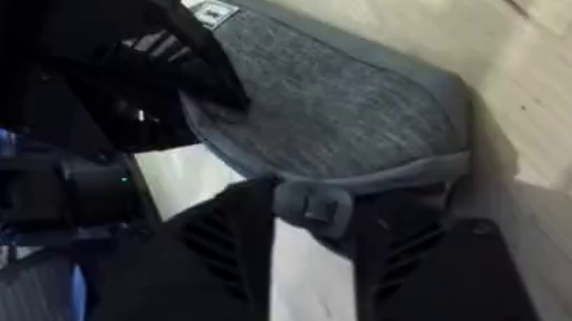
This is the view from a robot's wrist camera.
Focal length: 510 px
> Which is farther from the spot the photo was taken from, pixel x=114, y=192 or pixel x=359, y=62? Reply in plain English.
pixel x=114, y=192
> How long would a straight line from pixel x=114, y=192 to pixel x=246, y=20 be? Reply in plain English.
Estimated: 33.0cm.
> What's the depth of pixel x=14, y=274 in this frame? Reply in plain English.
Close to 178.3cm.
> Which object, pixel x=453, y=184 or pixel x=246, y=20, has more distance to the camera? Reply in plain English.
The farther one is pixel x=246, y=20.
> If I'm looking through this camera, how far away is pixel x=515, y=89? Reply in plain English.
Approximately 20.6cm.
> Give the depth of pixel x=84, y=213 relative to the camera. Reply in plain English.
It's about 53.2cm away.
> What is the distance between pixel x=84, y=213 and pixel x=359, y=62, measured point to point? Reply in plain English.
Just about 39.2cm.
